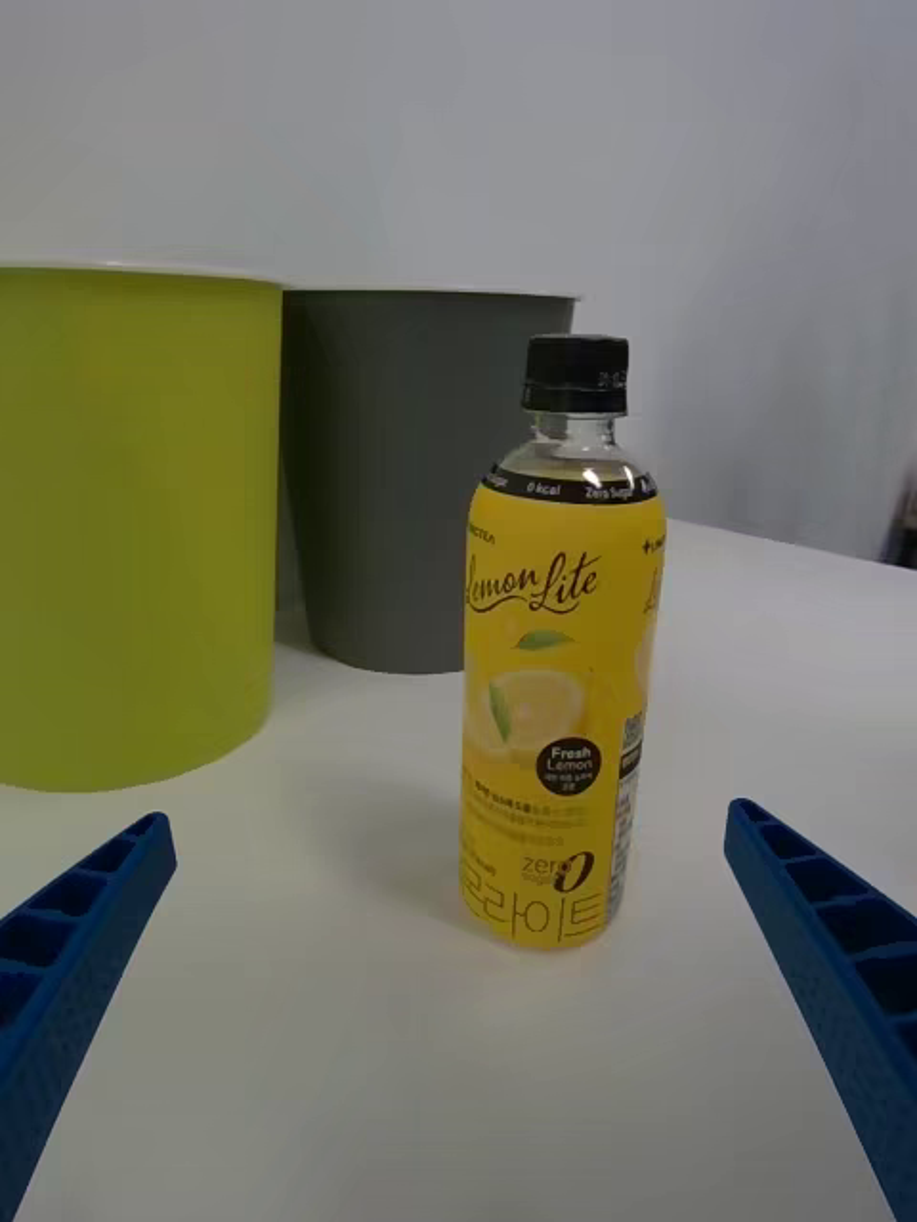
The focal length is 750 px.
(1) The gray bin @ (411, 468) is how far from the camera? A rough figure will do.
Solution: From the viewpoint of this photo, the gray bin @ (411, 468) is 0.43 meters away.
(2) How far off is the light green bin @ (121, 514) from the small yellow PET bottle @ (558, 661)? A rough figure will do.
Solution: A string stretched from the small yellow PET bottle to the light green bin @ (121, 514) would measure 0.20 meters.
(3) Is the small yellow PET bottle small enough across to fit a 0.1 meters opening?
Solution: yes
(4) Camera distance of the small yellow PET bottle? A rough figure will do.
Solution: The z-distance from the camera to the small yellow PET bottle is 0.23 meters.
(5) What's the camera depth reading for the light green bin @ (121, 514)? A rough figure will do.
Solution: The light green bin @ (121, 514) sits 0.31 meters from the camera.
